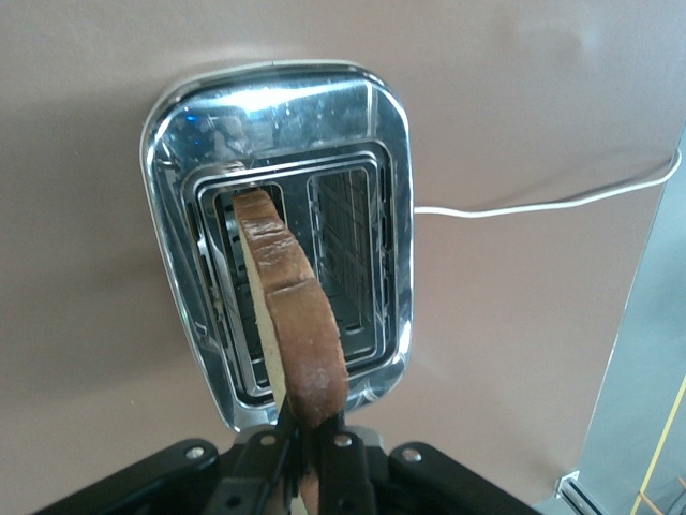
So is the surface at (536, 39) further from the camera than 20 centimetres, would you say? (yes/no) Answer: yes
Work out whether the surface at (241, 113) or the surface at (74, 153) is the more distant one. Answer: the surface at (74, 153)
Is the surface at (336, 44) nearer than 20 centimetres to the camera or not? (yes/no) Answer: no
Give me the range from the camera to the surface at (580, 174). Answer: 55.9 centimetres
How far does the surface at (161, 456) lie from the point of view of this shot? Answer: 11.0 centimetres
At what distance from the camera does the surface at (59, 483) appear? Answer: 45.9 centimetres
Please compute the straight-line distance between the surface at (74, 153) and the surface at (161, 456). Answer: 32.7 centimetres
